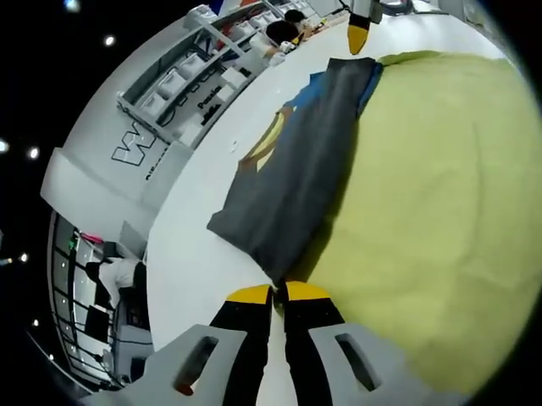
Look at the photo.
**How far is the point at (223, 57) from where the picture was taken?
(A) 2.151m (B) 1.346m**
(A) 2.151m

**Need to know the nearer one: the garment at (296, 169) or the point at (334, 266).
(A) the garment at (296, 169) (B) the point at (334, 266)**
(B) the point at (334, 266)

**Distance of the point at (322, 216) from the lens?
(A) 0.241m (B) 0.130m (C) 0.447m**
(B) 0.130m

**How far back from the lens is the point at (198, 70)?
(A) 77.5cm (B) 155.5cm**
(B) 155.5cm

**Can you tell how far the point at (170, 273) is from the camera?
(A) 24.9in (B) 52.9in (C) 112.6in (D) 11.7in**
(D) 11.7in

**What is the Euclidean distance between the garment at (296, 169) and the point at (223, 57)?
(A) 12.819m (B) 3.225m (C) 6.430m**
(B) 3.225m

